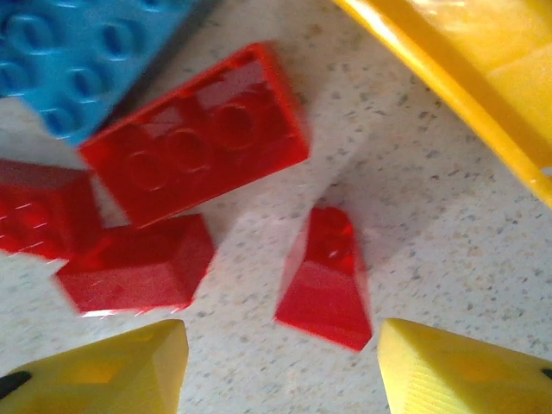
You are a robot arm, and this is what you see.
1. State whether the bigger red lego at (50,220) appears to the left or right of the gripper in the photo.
left
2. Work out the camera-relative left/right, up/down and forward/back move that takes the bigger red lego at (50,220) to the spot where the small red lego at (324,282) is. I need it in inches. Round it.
4 in to the right, 1 in down, 1 in back
